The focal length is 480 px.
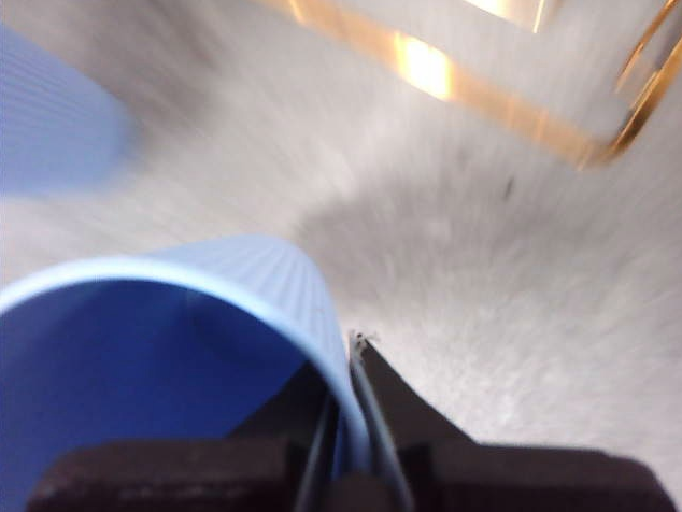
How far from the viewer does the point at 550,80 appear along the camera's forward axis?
0.197 m

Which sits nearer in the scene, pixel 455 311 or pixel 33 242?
pixel 455 311

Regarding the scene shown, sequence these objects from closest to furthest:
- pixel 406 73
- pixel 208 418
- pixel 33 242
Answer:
pixel 208 418 < pixel 406 73 < pixel 33 242

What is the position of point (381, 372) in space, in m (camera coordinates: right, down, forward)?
(0.009, 0.026, 0.108)

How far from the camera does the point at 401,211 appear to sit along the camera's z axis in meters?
0.217

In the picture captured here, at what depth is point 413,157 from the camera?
0.213 meters

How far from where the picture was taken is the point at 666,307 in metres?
0.199

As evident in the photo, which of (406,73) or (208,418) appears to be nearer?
(208,418)

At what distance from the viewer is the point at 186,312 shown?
18.4cm

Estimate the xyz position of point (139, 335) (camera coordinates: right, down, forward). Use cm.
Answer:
(-6.3, 2.5, 15.3)

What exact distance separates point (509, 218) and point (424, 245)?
0.038m

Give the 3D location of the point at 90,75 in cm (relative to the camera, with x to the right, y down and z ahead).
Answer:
(-12.2, -8.8, 24.1)

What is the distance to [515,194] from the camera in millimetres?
206

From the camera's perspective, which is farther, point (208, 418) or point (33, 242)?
point (33, 242)

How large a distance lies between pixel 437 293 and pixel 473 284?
17mm

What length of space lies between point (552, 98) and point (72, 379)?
196 mm

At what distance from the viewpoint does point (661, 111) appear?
0.190 meters

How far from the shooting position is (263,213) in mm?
231

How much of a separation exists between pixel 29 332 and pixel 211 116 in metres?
0.148

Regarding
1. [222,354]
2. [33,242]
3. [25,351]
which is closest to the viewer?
[25,351]

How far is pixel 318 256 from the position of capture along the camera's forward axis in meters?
0.228

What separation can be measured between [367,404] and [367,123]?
14.9 cm

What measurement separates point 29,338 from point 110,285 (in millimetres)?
31
